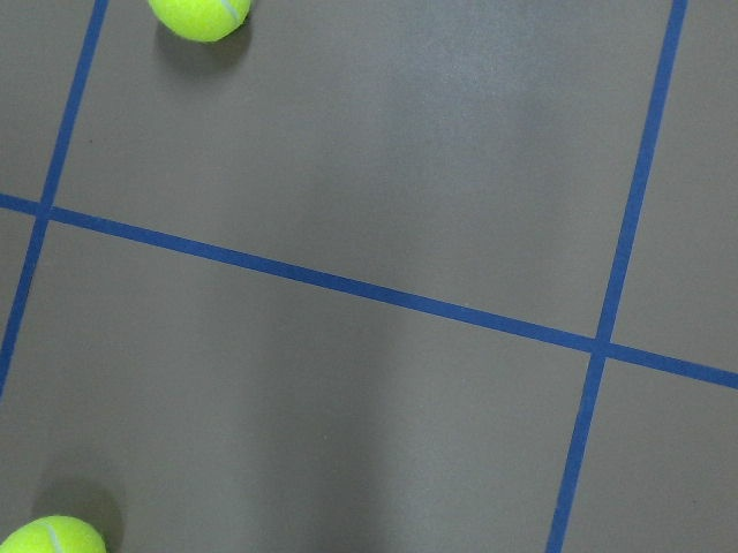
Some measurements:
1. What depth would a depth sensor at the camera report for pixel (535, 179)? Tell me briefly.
It's roughly 0.368 m from the lens.
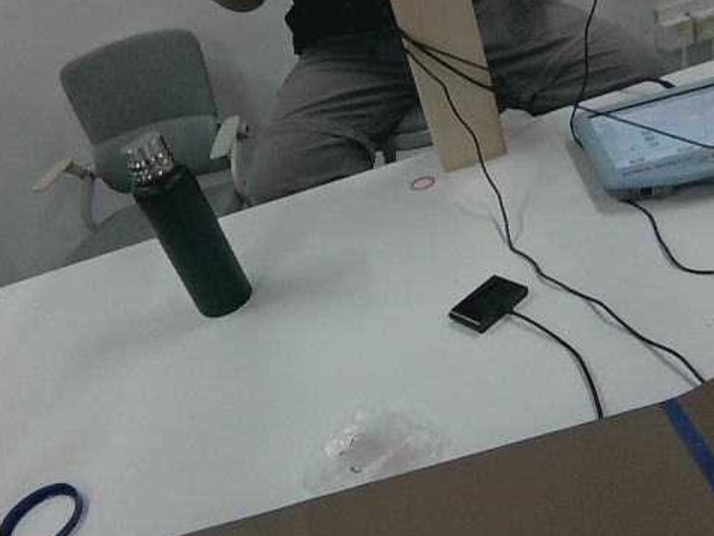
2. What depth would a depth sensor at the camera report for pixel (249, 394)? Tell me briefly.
It's roughly 0.668 m from the lens.
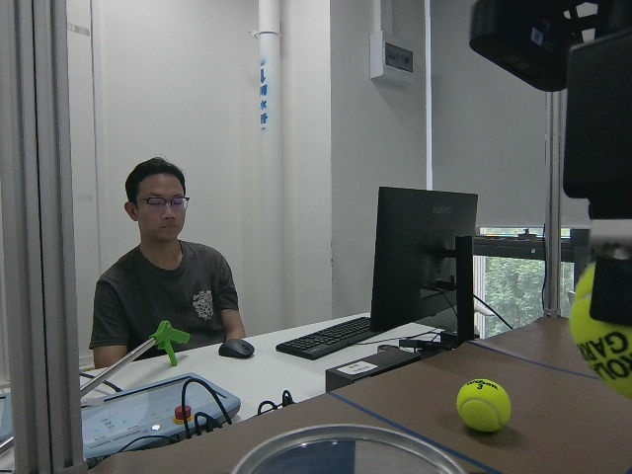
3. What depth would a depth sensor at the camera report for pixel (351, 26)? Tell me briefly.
It's roughly 2.452 m from the lens.
